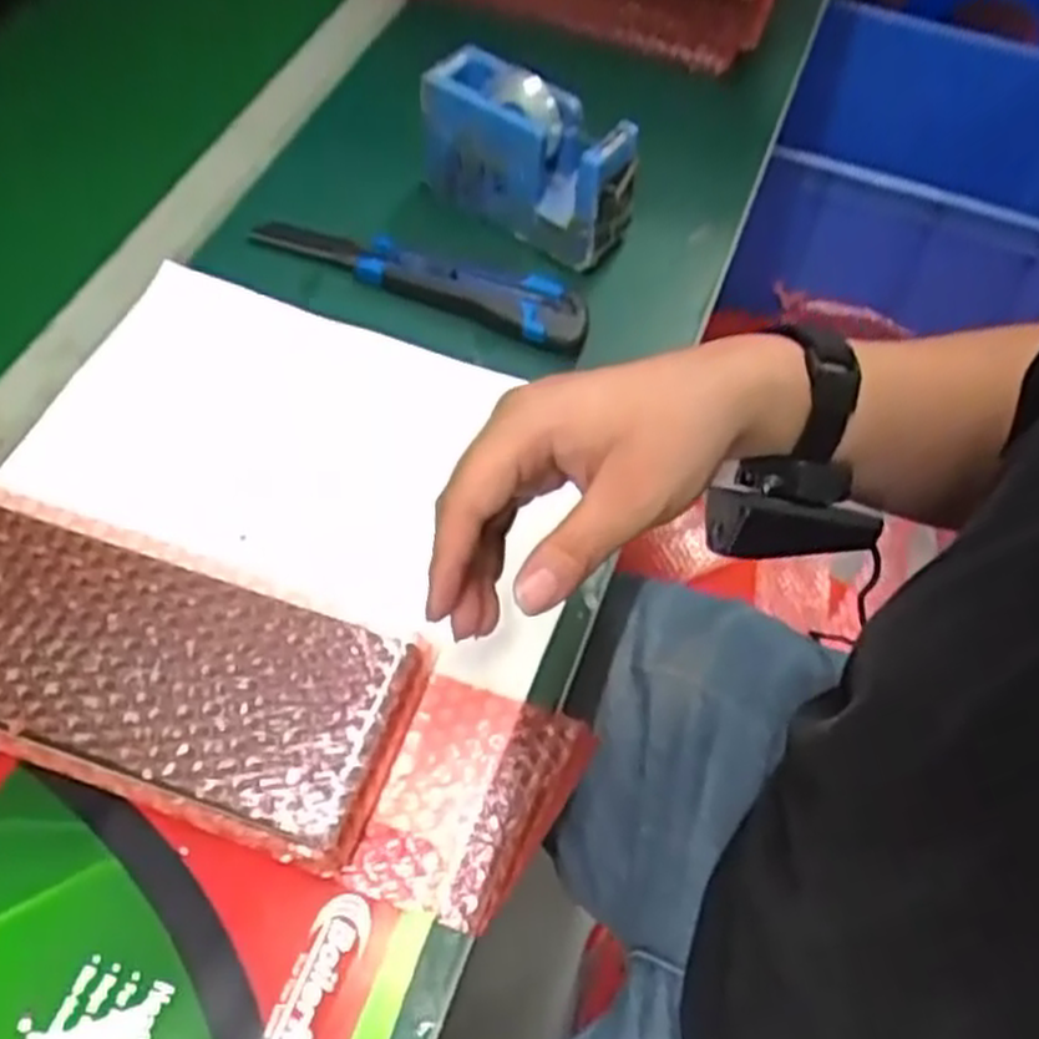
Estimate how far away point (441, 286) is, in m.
0.563
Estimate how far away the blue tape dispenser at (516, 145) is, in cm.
59.8
